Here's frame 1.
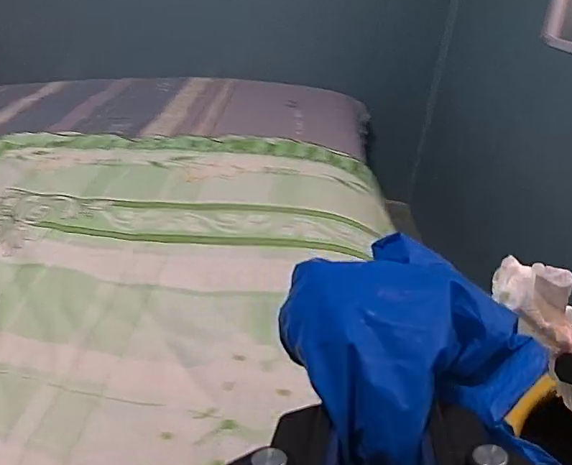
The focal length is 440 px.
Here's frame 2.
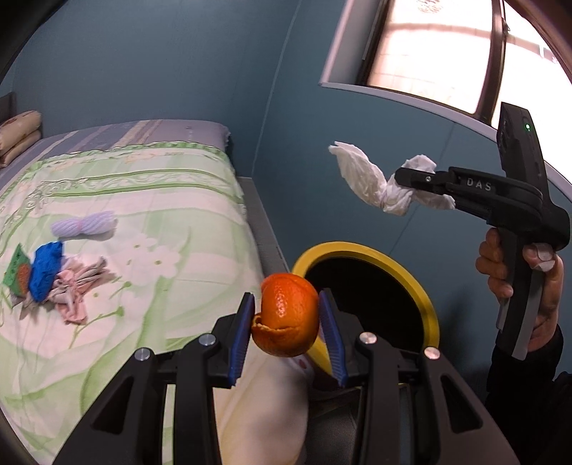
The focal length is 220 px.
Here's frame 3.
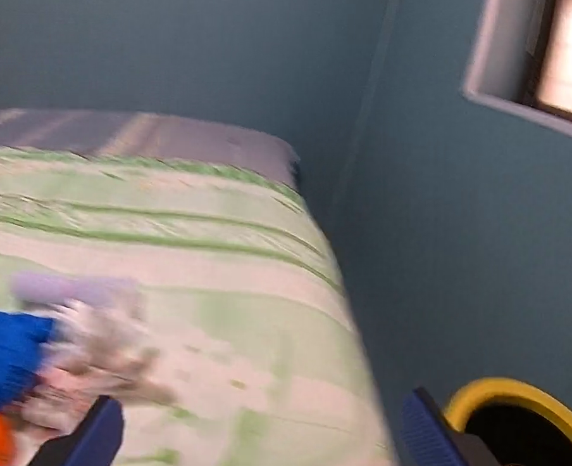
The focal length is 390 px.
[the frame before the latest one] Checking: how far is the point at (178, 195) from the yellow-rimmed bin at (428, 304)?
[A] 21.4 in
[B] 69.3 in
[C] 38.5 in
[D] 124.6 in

[A] 21.4 in

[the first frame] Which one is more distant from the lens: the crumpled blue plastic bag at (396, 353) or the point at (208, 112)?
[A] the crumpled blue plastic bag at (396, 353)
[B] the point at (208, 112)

[B] the point at (208, 112)

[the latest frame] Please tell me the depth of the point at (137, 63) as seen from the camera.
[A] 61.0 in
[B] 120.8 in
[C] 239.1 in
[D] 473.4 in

[A] 61.0 in

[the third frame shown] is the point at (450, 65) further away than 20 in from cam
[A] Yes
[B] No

[A] Yes

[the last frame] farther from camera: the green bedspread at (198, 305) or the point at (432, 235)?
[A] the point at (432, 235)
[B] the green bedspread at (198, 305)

[A] the point at (432, 235)

